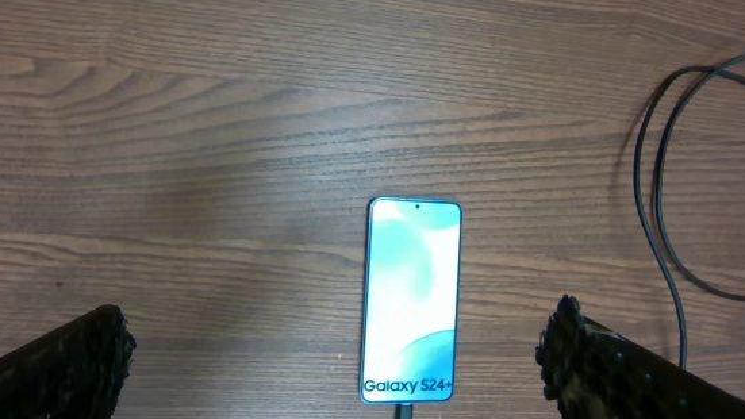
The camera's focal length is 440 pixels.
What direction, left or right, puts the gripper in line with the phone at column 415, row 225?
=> I'm going with right.
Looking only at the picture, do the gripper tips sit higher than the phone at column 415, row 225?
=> No.
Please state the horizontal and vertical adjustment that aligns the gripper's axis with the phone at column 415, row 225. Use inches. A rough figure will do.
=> Move the gripper 2 in right and 4 in down.
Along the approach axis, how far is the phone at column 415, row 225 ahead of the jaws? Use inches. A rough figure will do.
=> 9 in.
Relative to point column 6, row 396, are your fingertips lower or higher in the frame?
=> In the frame, the fingertips appear higher than point column 6, row 396.
